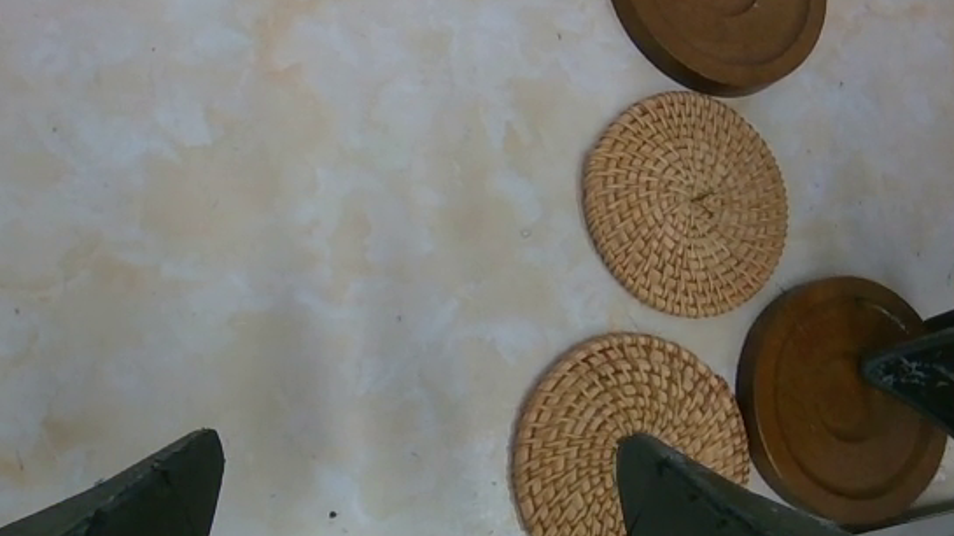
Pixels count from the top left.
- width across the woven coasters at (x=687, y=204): 97 mm.
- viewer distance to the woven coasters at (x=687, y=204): 289 mm.
